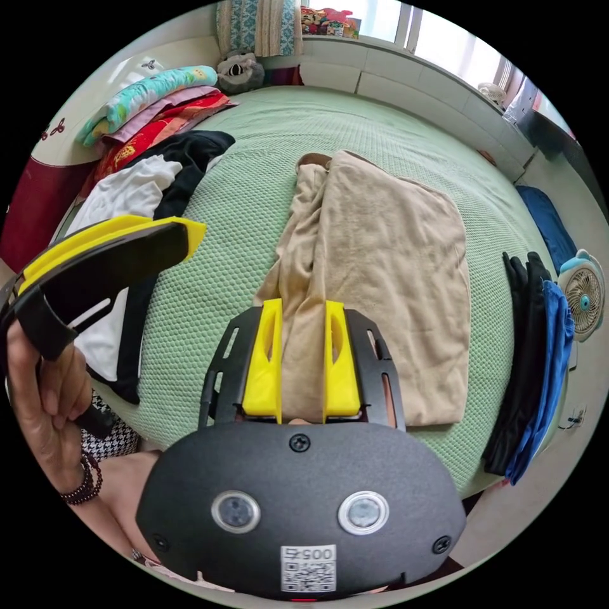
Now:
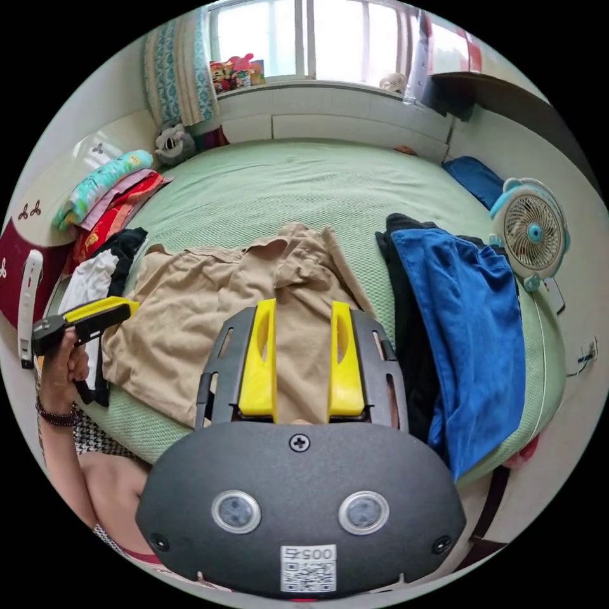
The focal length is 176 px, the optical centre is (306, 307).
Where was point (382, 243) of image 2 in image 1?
[510, 267]
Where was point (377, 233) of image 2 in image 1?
[505, 254]
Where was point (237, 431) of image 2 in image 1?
on the gripper
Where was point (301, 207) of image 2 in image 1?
[438, 187]
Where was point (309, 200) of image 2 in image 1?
[441, 182]
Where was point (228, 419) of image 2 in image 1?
on the gripper
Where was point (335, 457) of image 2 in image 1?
on the gripper
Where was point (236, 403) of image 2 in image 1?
on the gripper
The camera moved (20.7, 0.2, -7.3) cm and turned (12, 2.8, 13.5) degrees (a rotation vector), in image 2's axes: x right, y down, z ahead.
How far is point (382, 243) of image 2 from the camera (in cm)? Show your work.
Match in image 1: (510, 267)
Lens distortion: too large to triangulate
Estimated depth ≈ 29.4 cm
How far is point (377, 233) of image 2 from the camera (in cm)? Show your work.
Match in image 1: (505, 254)
Lens distortion: too large to triangulate
Estimated depth ≈ 31.4 cm
